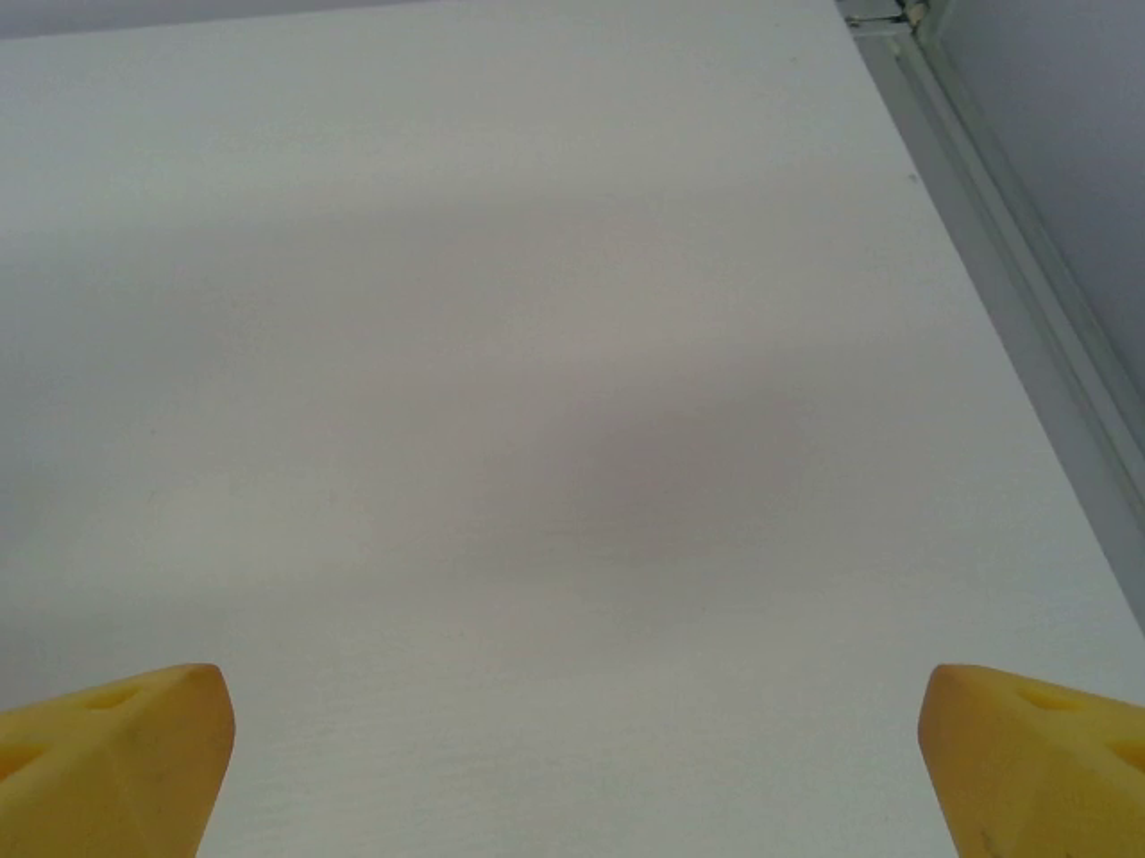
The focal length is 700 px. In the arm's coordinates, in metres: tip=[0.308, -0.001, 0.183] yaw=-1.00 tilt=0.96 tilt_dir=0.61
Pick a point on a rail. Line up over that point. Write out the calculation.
Rail: pixel (1029, 235)
Spot straight below the gripper: (607, 765)
Offset right in the image ≈ 0.234 m
Offset up in the image ≈ 0.256 m
Image right, in the arm's axes = (cos(yaw), sin(yaw)) = (cos(-1.00), sin(-1.00)) = (0.540, -0.841)
Image up, in the arm's axes = (-sin(yaw), cos(yaw)) = (0.841, 0.540)
Move = offset right · image right + offset up · image up = 0.234 · (0.540, -0.841) + 0.256 · (0.841, 0.540) = (0.342, -0.059) m
Goal = tip + move = (0.308, -0.001) + (0.342, -0.059) = (0.650, -0.060) m
Distance to move = √(0.342² + (-0.059)²) = 0.347 m
Lined up before the move (within 0.02 m)? 0.347 ≥ 0.02, so no
